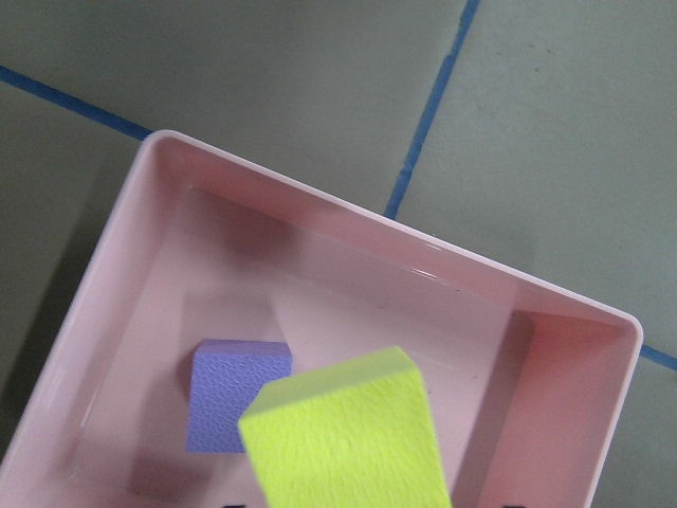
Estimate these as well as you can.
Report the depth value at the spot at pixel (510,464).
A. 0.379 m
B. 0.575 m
A.
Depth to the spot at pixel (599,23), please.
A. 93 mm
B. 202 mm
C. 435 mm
C.
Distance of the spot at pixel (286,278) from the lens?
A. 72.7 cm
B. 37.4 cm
B.
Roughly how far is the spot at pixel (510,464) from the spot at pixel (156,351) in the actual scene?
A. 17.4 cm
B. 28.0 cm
B.
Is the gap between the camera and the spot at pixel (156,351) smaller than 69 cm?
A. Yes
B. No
A.
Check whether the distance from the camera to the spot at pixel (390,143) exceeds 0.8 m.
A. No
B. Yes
A.
